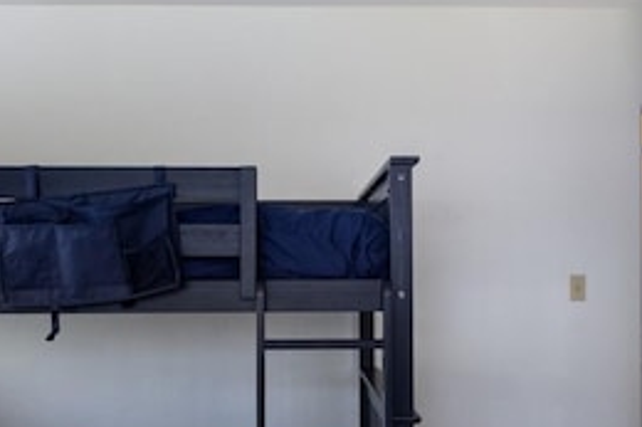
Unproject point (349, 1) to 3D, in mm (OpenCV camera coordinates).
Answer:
(122, -858, 3089)

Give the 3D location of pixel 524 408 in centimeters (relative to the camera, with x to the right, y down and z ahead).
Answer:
(87, 83, 303)

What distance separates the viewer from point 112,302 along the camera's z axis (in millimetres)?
1879

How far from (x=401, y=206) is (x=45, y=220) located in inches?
35.9

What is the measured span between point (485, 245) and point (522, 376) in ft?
1.90

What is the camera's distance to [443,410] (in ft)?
9.94

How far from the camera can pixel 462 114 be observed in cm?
313

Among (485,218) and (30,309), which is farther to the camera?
(485,218)

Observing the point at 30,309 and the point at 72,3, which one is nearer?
the point at 30,309

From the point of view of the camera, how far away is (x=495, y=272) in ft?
10.1

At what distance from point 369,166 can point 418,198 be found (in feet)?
0.81

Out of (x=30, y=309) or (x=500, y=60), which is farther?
(x=500, y=60)

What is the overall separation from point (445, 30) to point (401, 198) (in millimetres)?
1456

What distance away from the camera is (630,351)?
3.05m

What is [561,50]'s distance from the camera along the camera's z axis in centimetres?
314

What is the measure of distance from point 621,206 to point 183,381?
1.99 m

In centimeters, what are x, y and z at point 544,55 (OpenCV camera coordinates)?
(95, -66, 314)

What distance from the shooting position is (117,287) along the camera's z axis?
1.85 meters

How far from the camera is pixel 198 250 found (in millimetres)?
1949

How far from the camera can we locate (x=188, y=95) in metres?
3.14

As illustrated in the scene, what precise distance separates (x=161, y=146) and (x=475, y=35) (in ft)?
4.58
